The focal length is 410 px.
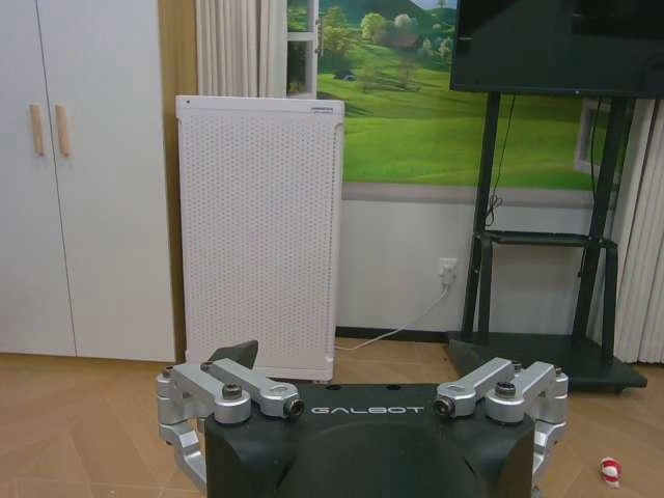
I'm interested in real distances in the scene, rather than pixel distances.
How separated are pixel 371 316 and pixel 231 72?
1.261m

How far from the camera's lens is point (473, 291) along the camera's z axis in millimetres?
1812

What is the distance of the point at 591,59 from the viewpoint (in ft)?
4.820

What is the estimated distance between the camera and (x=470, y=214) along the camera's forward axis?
1867mm

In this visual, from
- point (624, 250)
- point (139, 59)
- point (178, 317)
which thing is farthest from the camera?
point (624, 250)

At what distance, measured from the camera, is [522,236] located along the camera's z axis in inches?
68.67

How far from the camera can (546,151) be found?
178.2 cm

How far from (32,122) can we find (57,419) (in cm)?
100.6

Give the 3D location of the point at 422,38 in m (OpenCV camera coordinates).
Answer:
(0.374, -0.910, 1.703)

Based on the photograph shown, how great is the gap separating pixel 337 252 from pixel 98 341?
1011mm

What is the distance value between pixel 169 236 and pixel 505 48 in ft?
4.554

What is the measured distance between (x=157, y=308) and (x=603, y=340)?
1789mm

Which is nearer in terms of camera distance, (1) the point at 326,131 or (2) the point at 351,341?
(1) the point at 326,131

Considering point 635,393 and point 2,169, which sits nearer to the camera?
point 2,169

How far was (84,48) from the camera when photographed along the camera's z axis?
131.3 centimetres

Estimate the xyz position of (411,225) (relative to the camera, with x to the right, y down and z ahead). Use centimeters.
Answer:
(35.9, -13.7, 189.6)

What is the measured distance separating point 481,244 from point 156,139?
1286 mm

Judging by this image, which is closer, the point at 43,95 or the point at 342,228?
the point at 43,95

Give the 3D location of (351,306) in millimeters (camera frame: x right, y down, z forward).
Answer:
(85, 252, 2010)

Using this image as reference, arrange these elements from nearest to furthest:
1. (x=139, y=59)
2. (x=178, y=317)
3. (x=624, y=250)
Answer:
(x=139, y=59) → (x=178, y=317) → (x=624, y=250)

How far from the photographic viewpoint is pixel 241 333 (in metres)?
1.500

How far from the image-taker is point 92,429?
4.291 ft

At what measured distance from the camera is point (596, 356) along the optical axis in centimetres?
173.3
